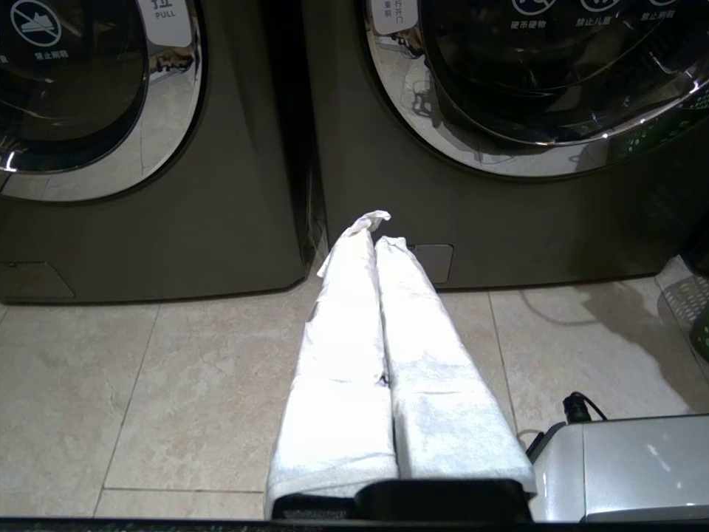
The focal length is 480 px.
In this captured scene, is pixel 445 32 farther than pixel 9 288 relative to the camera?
No

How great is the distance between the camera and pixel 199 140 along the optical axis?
687 mm

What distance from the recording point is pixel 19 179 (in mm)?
696

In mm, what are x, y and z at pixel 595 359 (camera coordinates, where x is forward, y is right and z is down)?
(891, 437, 170)

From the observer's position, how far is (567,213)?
2.744ft

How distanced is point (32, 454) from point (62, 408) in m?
0.088

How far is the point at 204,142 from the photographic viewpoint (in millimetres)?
690

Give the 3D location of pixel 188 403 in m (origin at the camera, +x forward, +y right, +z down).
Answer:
(0.855, -0.303, 0.250)

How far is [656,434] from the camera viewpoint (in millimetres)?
555

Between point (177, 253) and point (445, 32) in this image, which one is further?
point (177, 253)

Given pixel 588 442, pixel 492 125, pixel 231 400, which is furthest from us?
pixel 231 400

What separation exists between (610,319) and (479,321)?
0.814ft

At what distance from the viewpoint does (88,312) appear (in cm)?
97.9

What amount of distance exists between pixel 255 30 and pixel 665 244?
0.815 metres

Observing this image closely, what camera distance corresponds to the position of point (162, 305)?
988mm

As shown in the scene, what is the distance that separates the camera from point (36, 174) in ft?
2.266

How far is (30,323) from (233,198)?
564mm

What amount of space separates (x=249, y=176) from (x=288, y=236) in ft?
0.565

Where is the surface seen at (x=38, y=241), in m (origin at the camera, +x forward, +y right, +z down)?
(0.809, -0.554, -0.042)

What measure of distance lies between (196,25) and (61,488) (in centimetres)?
75.0

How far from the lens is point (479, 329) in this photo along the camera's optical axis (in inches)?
36.99

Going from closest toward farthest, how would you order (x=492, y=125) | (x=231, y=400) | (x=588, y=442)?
(x=588, y=442) → (x=492, y=125) → (x=231, y=400)

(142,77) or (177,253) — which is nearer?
(142,77)
